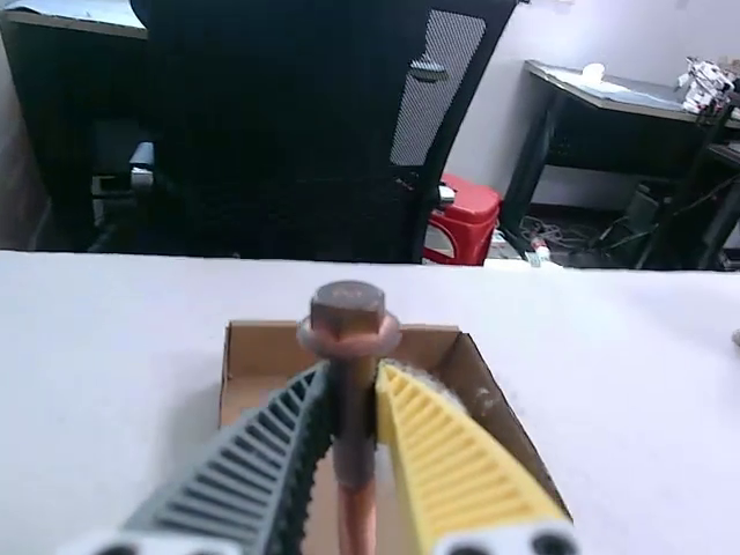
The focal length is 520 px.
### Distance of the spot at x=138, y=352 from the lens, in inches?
Approximately 13.8 inches

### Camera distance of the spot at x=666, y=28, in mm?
Approximately 1704 millimeters

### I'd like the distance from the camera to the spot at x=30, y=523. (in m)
Approximately 0.243 meters

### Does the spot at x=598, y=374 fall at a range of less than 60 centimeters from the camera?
Yes

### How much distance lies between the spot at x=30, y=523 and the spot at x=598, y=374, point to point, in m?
Approximately 0.366 meters

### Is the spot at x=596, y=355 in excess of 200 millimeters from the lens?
Yes

